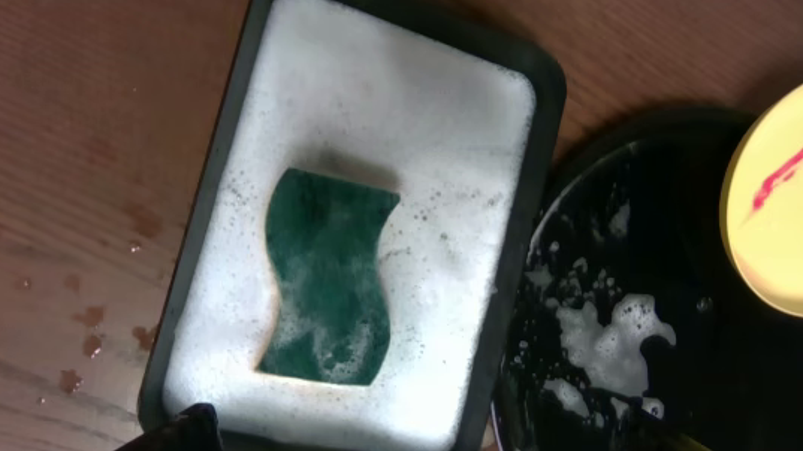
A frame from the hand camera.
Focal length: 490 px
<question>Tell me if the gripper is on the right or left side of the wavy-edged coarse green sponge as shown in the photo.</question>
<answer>right</answer>
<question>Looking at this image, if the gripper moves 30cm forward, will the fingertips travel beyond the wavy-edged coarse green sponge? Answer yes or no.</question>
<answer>yes</answer>
